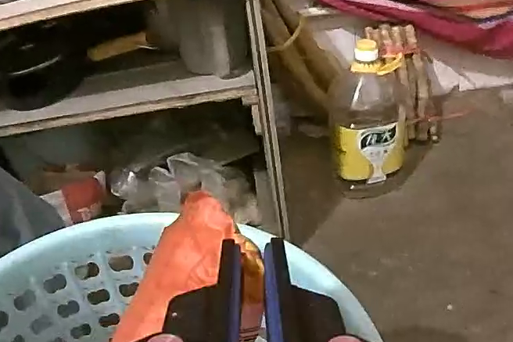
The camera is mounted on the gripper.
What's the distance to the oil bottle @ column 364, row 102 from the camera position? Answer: Roughly 96.0 centimetres.
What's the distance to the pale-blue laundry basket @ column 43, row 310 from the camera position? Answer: Roughly 28.5 centimetres.
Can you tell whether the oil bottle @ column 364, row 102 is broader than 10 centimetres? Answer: Yes
